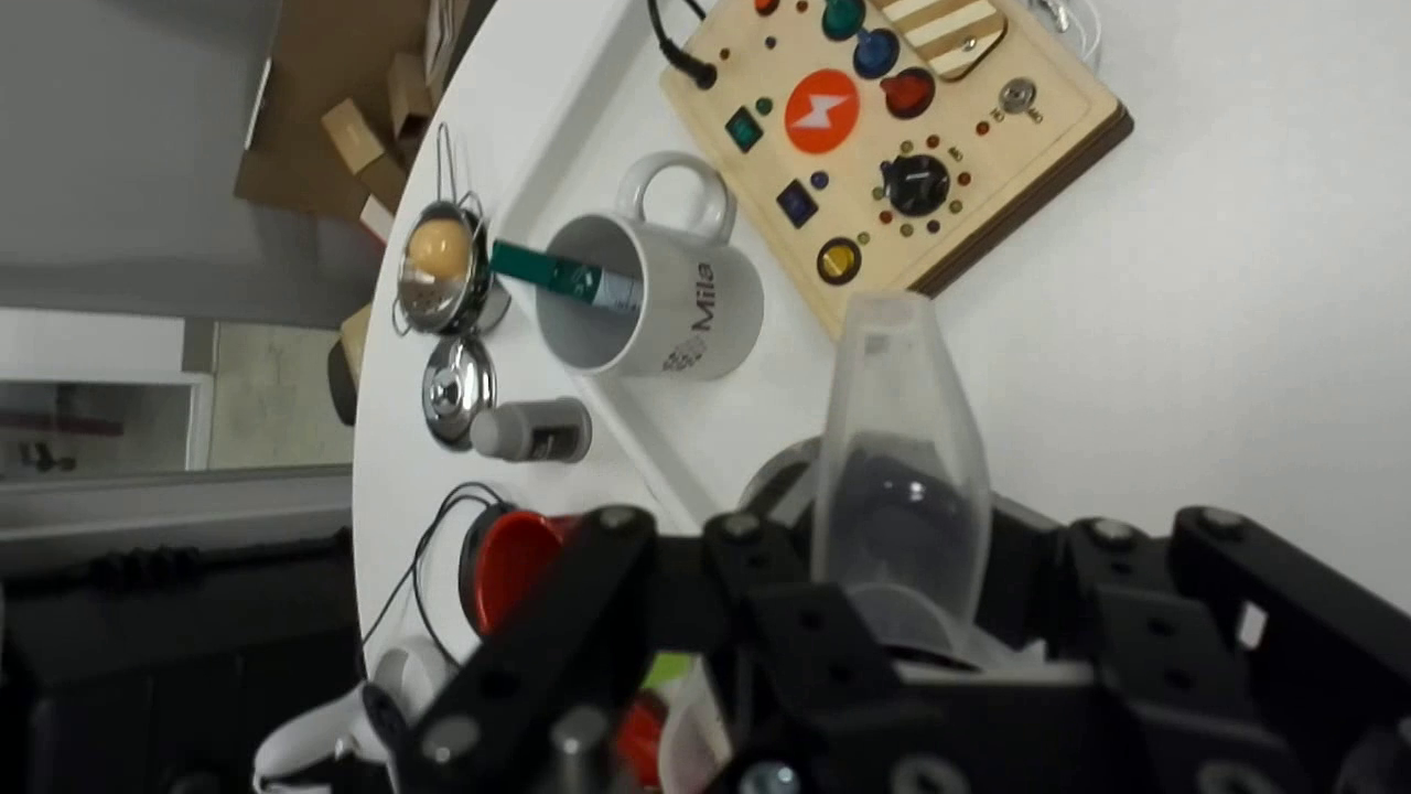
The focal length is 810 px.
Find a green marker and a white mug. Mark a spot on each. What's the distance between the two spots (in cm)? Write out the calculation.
Green marker: at (610, 290), depth ~ 42.1 cm
White mug: at (688, 338), depth ~ 40.8 cm
Difference in the image plane ~ 4.8 cm
Depth difference = 42.1 - 40.8 = 1.3 cm
Straight-line distance = sqrt(difference in the image plane**2 + depth difference**2) = sqrt(4.8**2 + 1.3**2) = 5.0 cm
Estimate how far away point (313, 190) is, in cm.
100.5
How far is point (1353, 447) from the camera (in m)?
0.289
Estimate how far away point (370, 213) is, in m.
1.030
